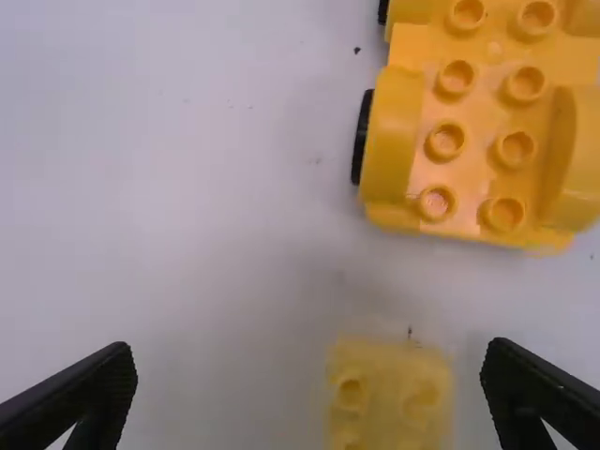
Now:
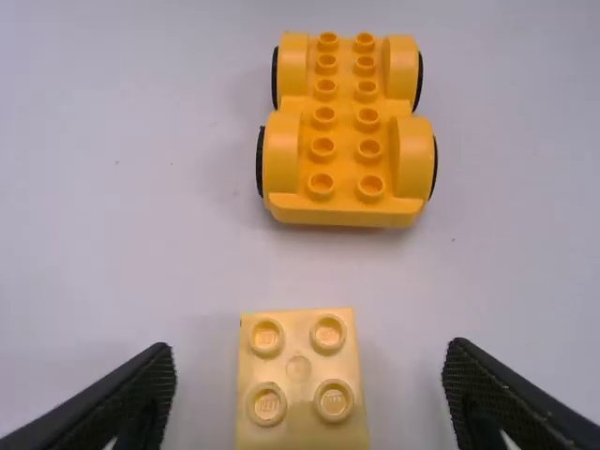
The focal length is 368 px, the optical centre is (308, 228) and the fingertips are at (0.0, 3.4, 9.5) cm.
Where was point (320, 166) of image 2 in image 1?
[439, 168]
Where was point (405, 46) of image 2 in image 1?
out of view
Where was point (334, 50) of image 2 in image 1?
out of view
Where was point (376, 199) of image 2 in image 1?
[509, 231]
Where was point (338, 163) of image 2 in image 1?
[466, 166]
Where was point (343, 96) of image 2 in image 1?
[493, 25]
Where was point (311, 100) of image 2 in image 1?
[440, 34]
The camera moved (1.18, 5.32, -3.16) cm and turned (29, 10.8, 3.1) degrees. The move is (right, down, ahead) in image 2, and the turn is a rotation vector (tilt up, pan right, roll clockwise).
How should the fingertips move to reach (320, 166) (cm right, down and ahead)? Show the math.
In image 1: (439, 168)
Lens distortion: small
With the camera's turn undone = (439, 168) rotated by (-29, -10.8, -3.1) degrees = (369, 354)
Disparity in y = 354 - 166 = 188 px
Pixels from centre = 354 - 228 = 126 px
Depth = (focal length * move down - pixels from centre * move ahead) / disparity = (368 * 5.32 - 126 * (-3.16)) / 188 = (1957.76 - (-398.16)) / 188 = 2355.92 / 188 = 12.5 cm
Right of the camera = (x - centre x) * depth / focal length = (320 - 308) * 12.5 / 368 = 0.4 cm
Down from the camera = (y - centre y) * depth / focal length = (166 - 228) * 12.5 / 368 = -2.1 cm
Offset = (right, down, depth) - fingertips = (0.4, -2.1, 12.5) - (0.0, 3.4, 9.5) = (0.4, -5.5, 3.0) cm
Between the fingers? no
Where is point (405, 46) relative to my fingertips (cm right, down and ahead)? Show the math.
In image 1: out of view, so can't triangulate
Estimated depth ≈ 14.0 cm
Right of the camera = (x - centre x) * depth / focal length = (405 - 308) * 14.0 / 368 = 3.7 cm
Down from the camera = (y - centre y) * depth / focal length = (46 - 228) * 14.0 / 368 = -6.9 cm
Offset = (right, down, depth) - fingertips = (3.7, -6.9, 14.0) - (0.0, 3.4, 9.5) = (3.7, -10.3, 4.5) cm
Between the fingers? no
